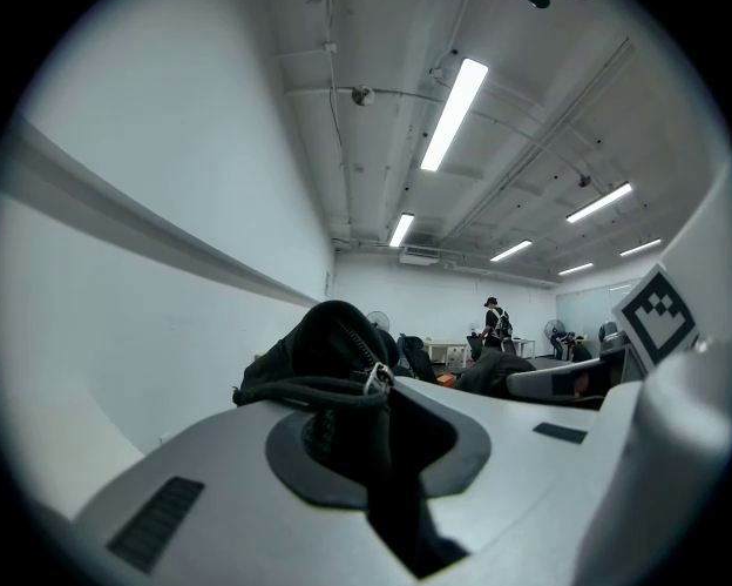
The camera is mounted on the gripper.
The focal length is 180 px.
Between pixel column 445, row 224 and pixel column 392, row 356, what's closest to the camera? Pixel column 392, row 356 is nearer.
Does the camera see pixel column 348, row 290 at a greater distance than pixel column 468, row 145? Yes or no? Yes
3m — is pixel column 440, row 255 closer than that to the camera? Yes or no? No
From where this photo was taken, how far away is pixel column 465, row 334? I'd estimate 4.31m.
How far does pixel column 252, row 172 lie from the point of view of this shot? It's about 0.97m away.
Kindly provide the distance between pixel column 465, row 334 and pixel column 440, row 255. I'd say 2.21m.
